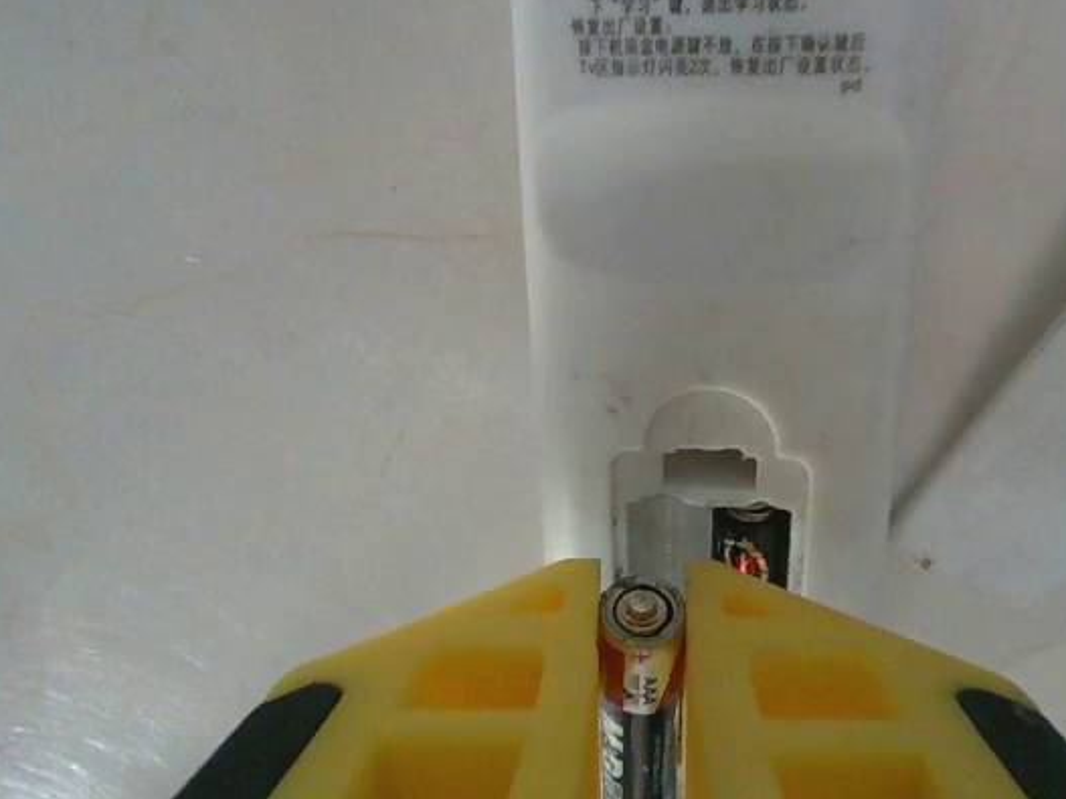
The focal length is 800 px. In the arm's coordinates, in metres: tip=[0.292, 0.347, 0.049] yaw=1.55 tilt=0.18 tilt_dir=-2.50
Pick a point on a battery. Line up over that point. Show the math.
Battery: at (642, 609)
Going straight down, the gripper lands at: (646, 599)
Gap right in the picture ≈ 0.001 m
Gap up in the picture ≈ 0.006 m
Picture right, in the arm's axes = (cos(yaw), sin(yaw)) = (cos(1.55), sin(1.55)) = (0.021, 1.000)
Picture up, in the arm's axes = (-sin(yaw), cos(yaw)) = (-1.000, 0.021)
Move = gap right × picture right + gap up × picture up = 0.001 × (0.021, 1.000) + 0.006 × (-1.000, 0.021) = (-0.006, 0.001) m
Goal = tip + move = (0.292, 0.347) + (-0.006, 0.001) = (0.286, 0.348) m
Distance to move = √((-0.006)² + 0.001²) = 0.006 m
Already lined up (within 0.02 m)? 0.006 < 0.02, so yes
